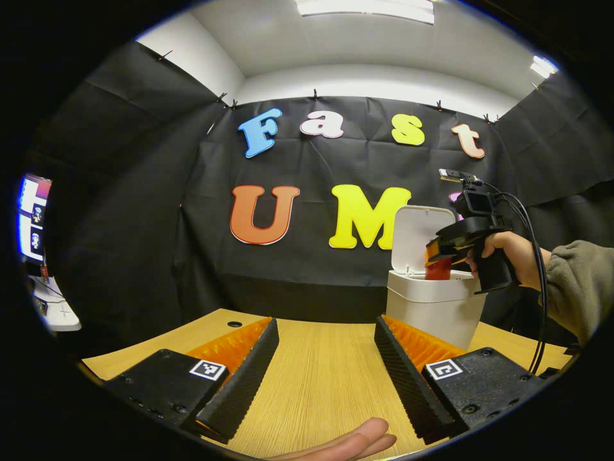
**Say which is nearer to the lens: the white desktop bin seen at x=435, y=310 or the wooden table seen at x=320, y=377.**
the white desktop bin

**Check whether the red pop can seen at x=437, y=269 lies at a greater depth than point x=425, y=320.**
yes

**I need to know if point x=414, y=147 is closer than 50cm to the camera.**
no

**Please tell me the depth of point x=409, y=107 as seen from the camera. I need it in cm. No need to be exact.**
86cm

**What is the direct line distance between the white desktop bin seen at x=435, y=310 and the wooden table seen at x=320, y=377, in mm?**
281mm

